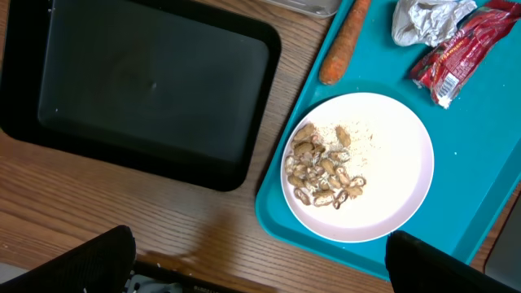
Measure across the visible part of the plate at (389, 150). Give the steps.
Actual size ≈ 19.0 cm
Opposite edges: (357, 93), (357, 242)
Size in the image = 242 - 93 = 149 px
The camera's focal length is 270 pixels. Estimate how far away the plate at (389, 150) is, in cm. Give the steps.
Depth = focal length · actual size / size in the image = 270 · 19.0 / 149 = 34.4 cm
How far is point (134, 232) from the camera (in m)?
0.341
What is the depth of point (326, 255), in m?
0.347
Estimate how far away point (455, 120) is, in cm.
33.1
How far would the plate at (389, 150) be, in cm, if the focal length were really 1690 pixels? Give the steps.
Depth = focal length · actual size / size in the image = 1690 · 19.0 / 149 = 215.5 cm
